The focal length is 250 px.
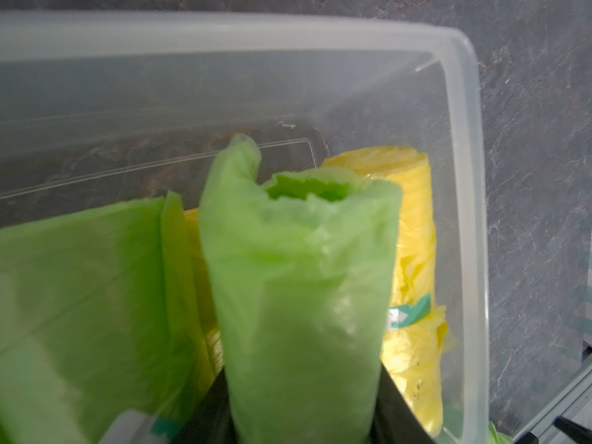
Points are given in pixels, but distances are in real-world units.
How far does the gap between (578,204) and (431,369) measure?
379mm

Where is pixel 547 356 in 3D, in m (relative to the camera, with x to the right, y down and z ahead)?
(0.358, 0.179, 0.351)

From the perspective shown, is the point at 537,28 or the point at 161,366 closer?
the point at 161,366

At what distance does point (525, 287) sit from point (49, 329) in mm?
416

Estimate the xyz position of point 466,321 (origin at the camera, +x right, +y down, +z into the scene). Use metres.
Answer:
(0.078, 0.043, 0.113)

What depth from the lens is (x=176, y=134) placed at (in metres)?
0.136

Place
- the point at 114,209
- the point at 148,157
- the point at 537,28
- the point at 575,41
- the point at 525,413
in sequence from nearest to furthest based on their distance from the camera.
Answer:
the point at 114,209, the point at 148,157, the point at 537,28, the point at 575,41, the point at 525,413

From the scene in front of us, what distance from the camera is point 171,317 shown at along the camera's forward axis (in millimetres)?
69

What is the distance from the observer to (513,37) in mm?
224

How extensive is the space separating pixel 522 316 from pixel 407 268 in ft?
1.096

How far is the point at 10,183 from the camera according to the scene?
0.378 feet

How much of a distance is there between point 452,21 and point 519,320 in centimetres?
32.7

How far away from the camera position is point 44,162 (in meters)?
0.118

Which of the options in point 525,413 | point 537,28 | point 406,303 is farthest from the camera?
point 525,413

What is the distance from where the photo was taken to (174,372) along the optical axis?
0.069 meters

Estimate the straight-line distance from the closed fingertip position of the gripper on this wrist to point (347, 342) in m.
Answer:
0.045

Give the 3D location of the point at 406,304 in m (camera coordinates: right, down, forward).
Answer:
(0.045, 0.031, 0.100)

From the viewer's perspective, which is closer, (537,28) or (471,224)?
(471,224)

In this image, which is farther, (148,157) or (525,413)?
(525,413)

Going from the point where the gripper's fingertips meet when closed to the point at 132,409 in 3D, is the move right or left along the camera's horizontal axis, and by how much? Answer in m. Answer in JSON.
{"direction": "left", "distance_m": 0.042}

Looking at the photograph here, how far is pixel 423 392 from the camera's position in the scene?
4.60 inches

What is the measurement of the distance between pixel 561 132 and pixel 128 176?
1.398 feet

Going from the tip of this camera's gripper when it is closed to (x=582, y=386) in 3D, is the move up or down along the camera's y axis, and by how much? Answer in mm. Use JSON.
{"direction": "down", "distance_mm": 209}

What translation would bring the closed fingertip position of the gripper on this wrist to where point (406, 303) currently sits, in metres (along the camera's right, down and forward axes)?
(0.042, -0.018, 0.004)

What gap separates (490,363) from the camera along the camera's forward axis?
0.295 m

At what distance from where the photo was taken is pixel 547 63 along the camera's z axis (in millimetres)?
249

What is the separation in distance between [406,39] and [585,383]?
646 mm
